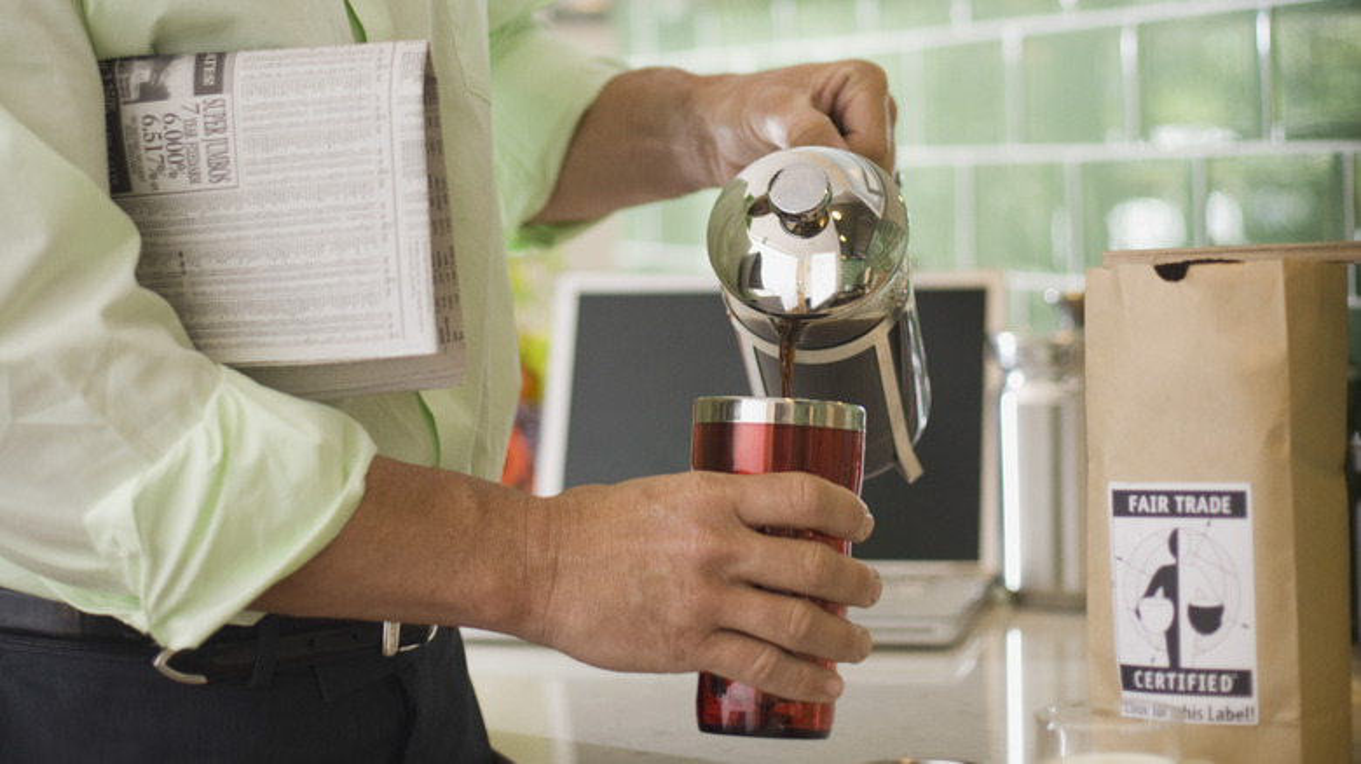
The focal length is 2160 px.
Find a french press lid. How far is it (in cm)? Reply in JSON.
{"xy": [810, 236], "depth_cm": 106.4}
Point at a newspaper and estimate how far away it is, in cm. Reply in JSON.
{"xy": [294, 210], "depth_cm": 101.5}
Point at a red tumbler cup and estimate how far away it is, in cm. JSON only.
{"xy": [752, 454], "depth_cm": 99.9}
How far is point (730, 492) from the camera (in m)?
0.98
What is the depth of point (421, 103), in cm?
100.4
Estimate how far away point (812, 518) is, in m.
0.98
